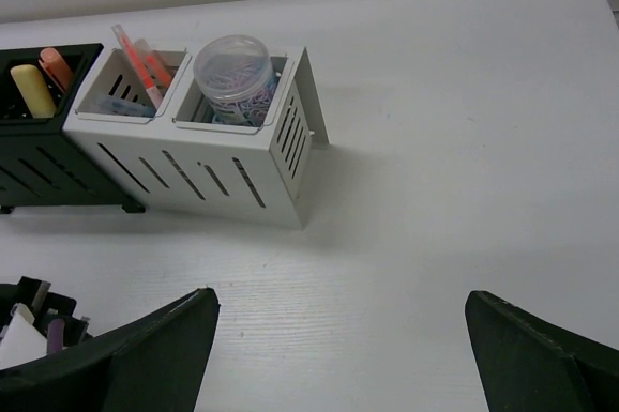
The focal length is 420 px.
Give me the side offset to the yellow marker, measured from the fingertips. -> 28.4 cm left
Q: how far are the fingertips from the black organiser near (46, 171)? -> 36.9 cm
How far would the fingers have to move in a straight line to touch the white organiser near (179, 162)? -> 25.1 cm
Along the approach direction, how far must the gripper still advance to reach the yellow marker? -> 27.5 cm
